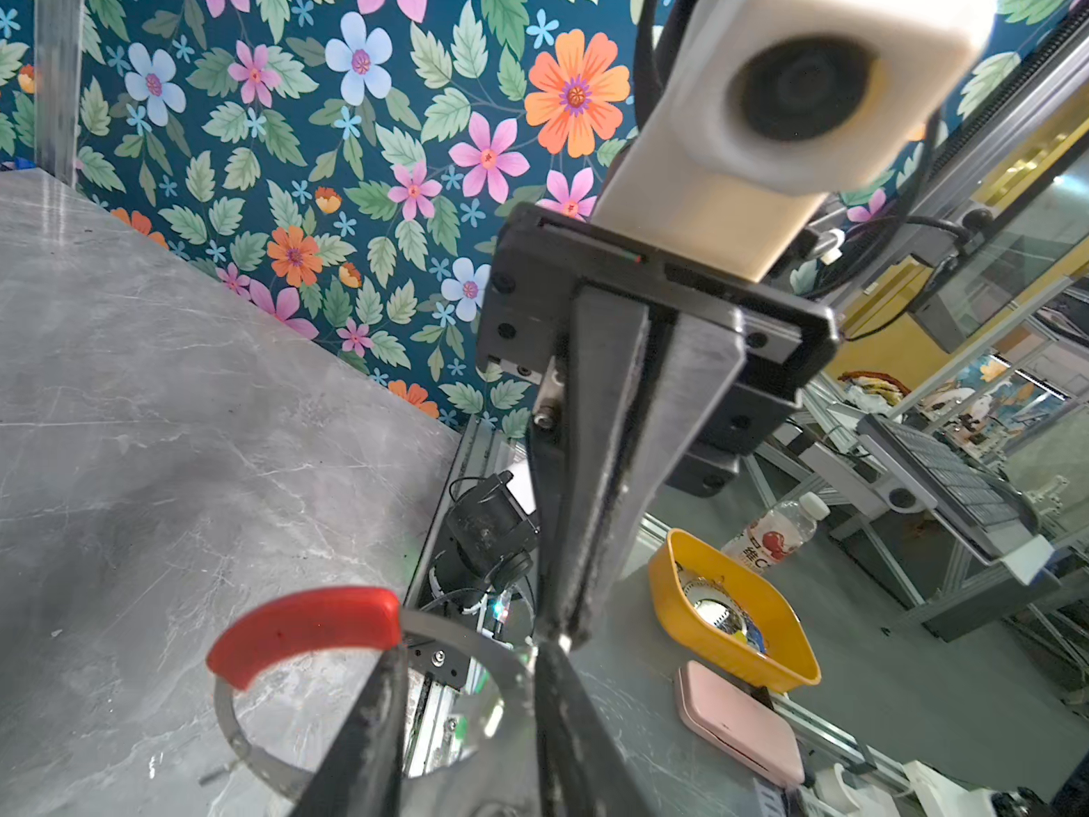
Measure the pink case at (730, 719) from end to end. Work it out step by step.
True size ≈ 17.3 cm
Edge pixels: (675, 682), (802, 767)
Size in pixels = √((802 - 675)² + (767 - 682)²) = 153 px
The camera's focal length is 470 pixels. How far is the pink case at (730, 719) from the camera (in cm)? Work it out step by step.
Depth = focal length · true size / size in pixels = 470 · 17.3 / 153 = 53.1 cm
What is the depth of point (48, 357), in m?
0.473
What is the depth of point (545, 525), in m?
0.132
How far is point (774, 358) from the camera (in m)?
0.139
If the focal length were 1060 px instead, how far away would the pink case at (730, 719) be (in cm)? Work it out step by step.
Depth = focal length · true size / size in pixels = 1060 · 17.3 / 153 = 119.9 cm
